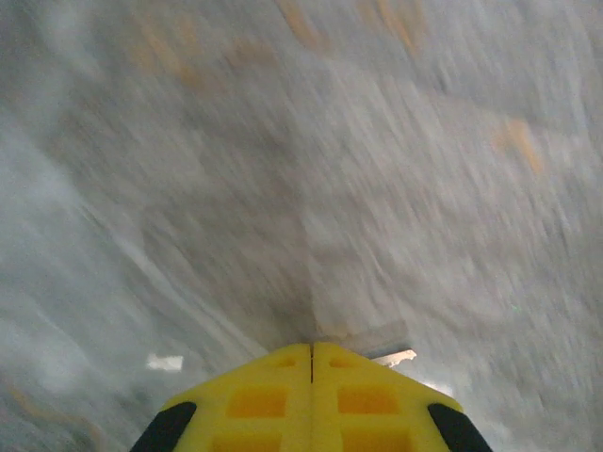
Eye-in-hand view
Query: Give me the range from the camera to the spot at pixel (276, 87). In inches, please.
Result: ~2.9 inches
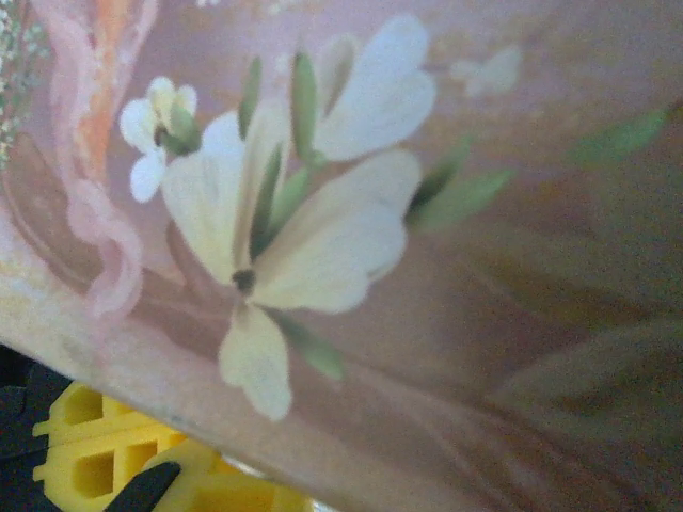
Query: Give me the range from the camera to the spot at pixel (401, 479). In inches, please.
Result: ~2.3 inches
